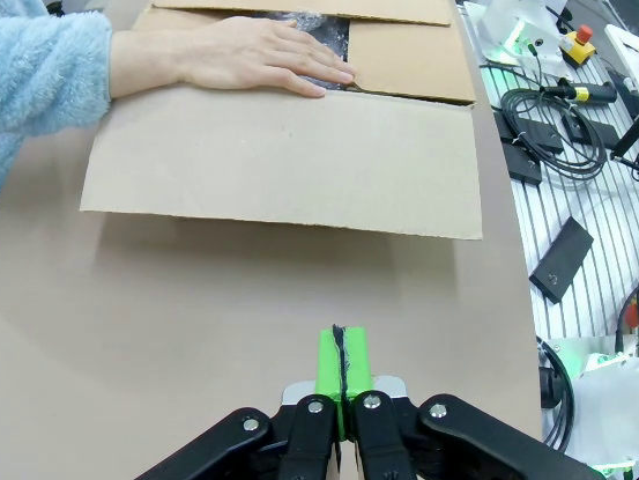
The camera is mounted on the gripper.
Which is nearer to the camera, would you say: the spot at pixel (405, 419) or the spot at pixel (290, 257)? I'd say the spot at pixel (405, 419).
When you look at this photo, can you tell me which of the two, the spot at pixel (433, 345) or the spot at pixel (84, 4), is positioned farther away from the camera that took it? It's the spot at pixel (84, 4).
Looking at this photo, what's the depth of the spot at pixel (176, 113)? [m] I'd say 0.331 m.
Estimate how far from the lens the spot at pixel (550, 330) is. [m] 0.523 m.
Could you estimate how far the spot at pixel (260, 31) is from the camera? [m] Approximately 0.340 m.
How much distance lies between the spot at pixel (550, 330) and the spot at pixel (84, 4), point to point? [m] About 2.705 m, straight-line.
Distance between the spot at pixel (405, 419) and the spot at pixel (176, 113) please
[m] Around 0.311 m.
